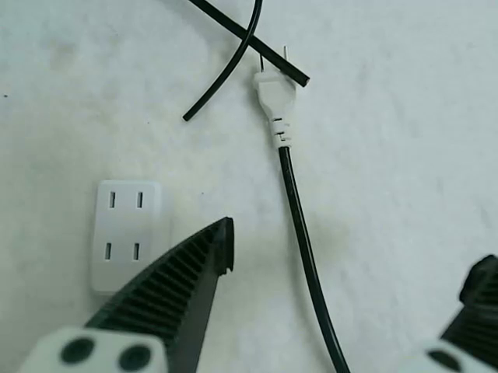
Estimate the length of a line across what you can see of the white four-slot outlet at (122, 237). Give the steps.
Actual span ≈ 3.3 cm
Edge pixels: (91, 237), (170, 237)
Span in pixels = 170 - 91 = 79 px
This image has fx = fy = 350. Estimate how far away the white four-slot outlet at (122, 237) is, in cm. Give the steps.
Distance = focal length * actual span / span in pixels = 350 * 3.3 / 79 = 14.6 cm
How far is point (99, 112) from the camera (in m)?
0.187
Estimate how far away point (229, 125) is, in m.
0.181
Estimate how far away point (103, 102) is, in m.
0.188
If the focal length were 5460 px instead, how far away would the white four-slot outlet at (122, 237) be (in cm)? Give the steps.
Distance = focal length * actual span / span in pixels = 5460 * 3.3 / 79 = 228.1 cm
